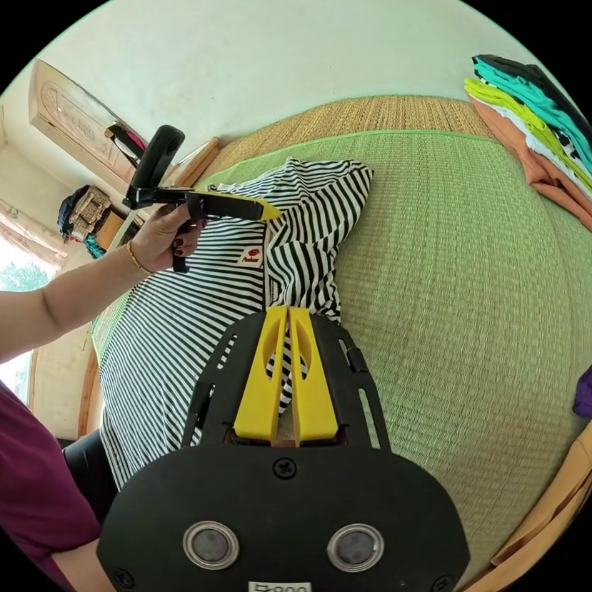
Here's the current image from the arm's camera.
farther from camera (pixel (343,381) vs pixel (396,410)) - pixel (396,410)
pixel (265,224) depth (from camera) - 32.8 centimetres
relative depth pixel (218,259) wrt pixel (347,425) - 29.1 centimetres
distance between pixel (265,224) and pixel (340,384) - 30.8 centimetres
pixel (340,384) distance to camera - 7.2 centimetres
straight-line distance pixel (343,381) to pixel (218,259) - 33.5 centimetres
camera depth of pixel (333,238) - 23.3 centimetres
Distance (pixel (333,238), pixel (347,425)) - 21.0 centimetres
